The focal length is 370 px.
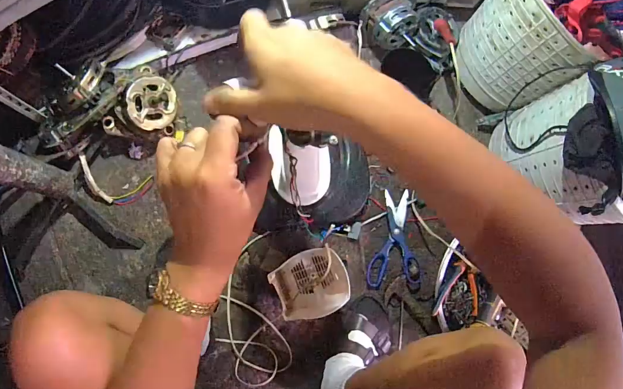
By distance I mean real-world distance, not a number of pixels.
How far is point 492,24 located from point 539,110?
0.636 ft

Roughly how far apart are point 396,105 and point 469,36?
0.661m

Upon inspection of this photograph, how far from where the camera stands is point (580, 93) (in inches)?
19.07

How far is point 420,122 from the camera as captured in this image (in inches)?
7.84

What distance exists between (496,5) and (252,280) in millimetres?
756

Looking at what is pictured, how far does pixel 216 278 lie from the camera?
0.913ft

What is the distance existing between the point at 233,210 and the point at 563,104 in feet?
2.022

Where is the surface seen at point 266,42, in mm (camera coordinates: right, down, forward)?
(-28, -104, 232)

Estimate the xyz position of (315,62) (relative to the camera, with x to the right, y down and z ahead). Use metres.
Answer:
(0.004, -0.083, 0.218)

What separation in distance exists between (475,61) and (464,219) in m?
0.663

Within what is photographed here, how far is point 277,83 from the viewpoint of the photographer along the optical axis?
8.82 inches

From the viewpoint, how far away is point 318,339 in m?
0.706

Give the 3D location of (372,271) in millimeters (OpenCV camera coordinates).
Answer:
(127, 156, 733)

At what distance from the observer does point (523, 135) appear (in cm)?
64.3

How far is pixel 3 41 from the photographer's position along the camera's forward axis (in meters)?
0.427

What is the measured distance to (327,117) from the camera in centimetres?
21.7

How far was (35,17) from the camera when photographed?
43.7 cm
